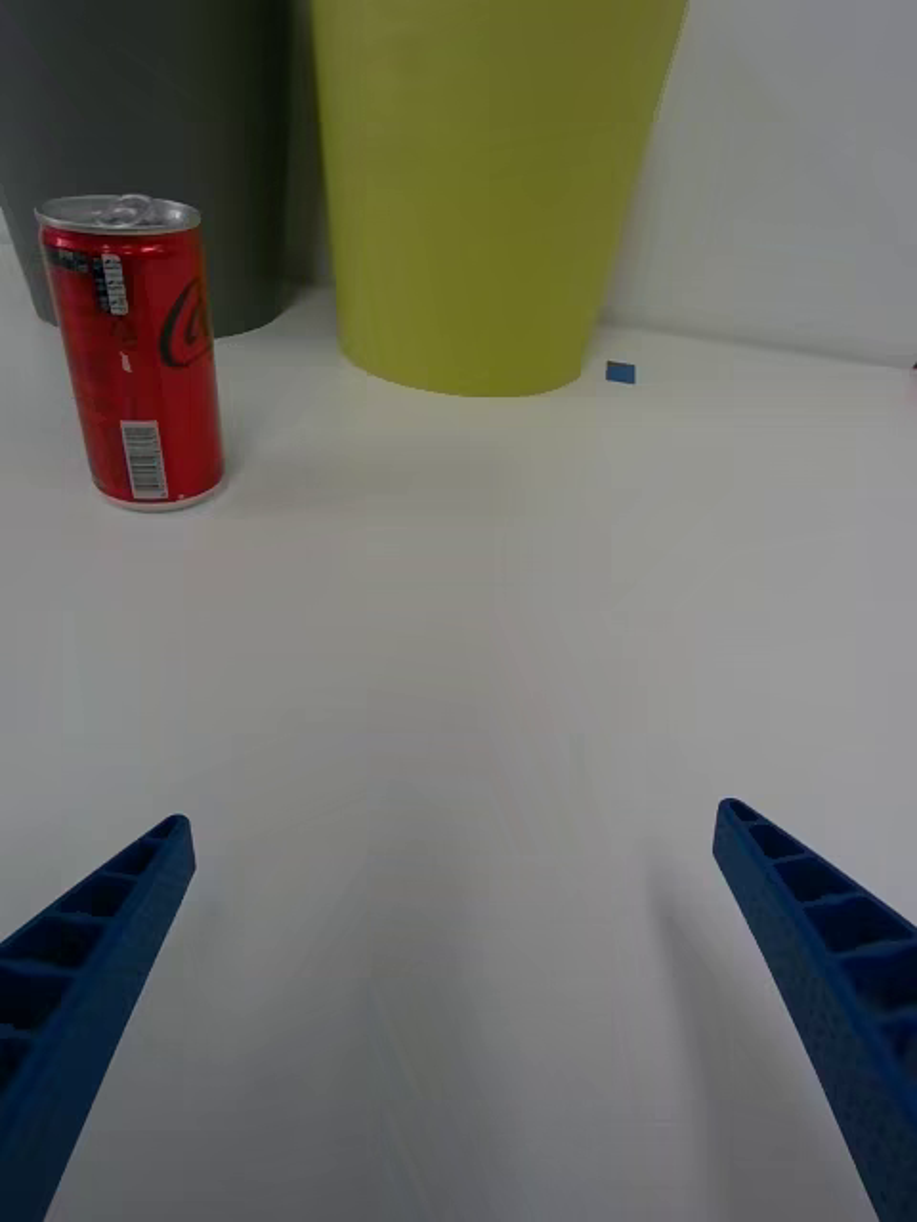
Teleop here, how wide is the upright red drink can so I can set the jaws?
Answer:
5.1 centimeters.
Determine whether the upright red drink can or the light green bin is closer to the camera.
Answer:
The upright red drink can.
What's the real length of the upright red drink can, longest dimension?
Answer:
11.2 centimeters.
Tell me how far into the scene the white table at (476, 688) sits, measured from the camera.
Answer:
23.9 centimeters.
